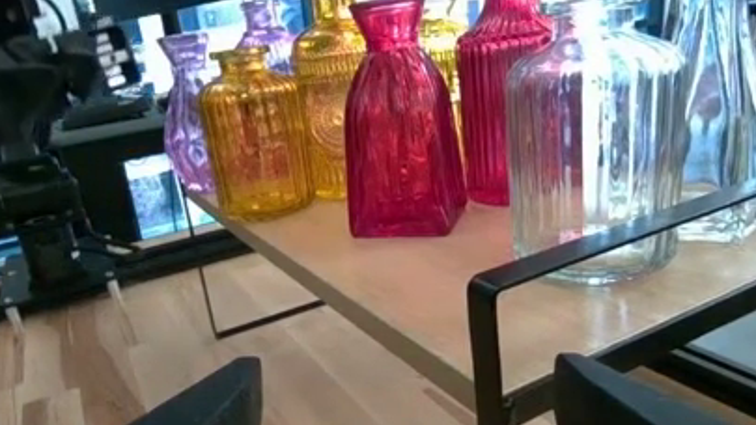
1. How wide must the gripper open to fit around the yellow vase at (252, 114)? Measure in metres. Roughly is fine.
My estimate is 0.06 metres.
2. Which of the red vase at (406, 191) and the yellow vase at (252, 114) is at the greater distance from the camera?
The farther one is the yellow vase.
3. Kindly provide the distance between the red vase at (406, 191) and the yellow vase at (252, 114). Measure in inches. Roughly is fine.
4 inches
